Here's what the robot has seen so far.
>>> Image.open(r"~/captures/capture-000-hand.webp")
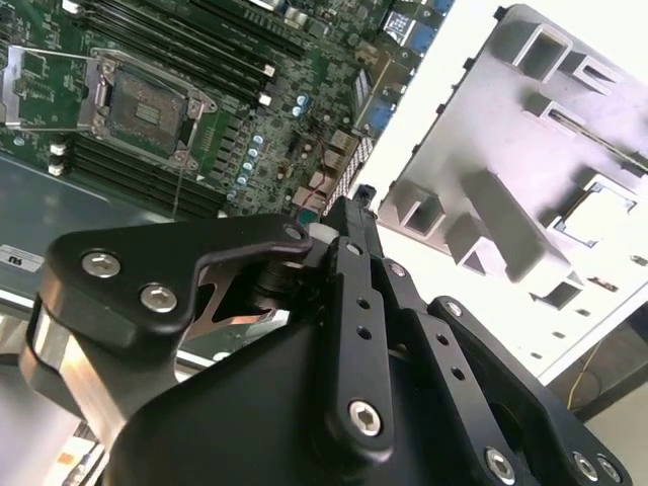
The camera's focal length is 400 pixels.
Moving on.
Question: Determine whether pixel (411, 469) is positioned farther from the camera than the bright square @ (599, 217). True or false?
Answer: False

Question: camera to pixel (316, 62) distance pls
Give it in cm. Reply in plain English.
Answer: 30.8 cm.

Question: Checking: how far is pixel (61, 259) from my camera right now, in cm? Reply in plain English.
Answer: Roughly 6.8 cm from the viewpoint.

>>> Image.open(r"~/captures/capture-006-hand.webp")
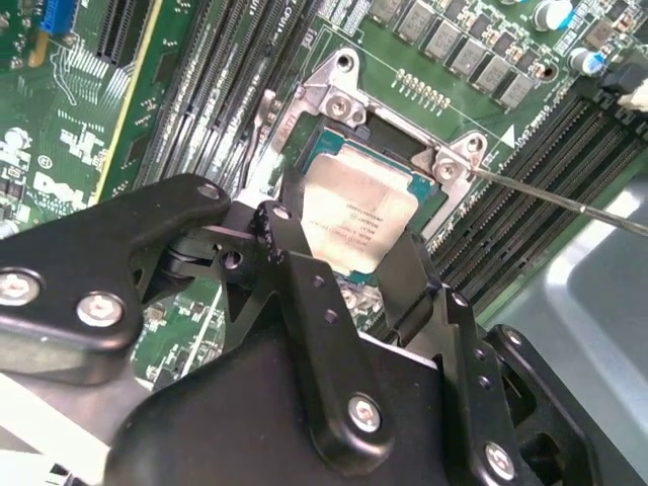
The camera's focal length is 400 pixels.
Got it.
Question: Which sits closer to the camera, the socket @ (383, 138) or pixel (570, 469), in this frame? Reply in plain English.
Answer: It's pixel (570, 469).

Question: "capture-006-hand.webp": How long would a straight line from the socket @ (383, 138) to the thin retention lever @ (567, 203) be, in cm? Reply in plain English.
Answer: Around 6.6 cm.

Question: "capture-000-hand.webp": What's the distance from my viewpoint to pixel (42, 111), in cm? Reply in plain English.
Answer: 33.5 cm, roughly.

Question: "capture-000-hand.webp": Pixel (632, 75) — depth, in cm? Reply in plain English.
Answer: 31.5 cm from the camera.

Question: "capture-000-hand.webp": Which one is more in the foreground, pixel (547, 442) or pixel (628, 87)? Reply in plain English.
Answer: Pixel (547, 442) is the nearer one.

